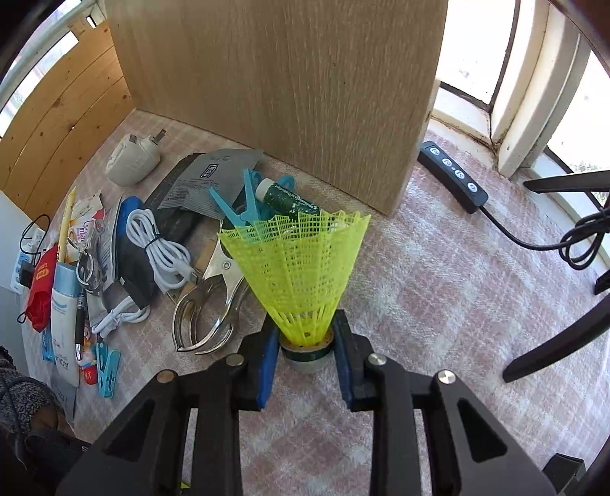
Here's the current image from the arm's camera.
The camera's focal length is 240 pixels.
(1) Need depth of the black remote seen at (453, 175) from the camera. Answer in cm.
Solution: Approx. 13.8 centimetres.
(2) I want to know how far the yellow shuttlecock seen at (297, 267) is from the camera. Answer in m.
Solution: Approx. 0.081 metres.
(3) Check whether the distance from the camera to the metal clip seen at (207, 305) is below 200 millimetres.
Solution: Yes.
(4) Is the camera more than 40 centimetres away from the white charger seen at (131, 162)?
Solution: No.
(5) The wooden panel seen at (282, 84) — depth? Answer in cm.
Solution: Approx. 11.7 centimetres.
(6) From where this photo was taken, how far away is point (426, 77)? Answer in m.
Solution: Approx. 0.067 metres.
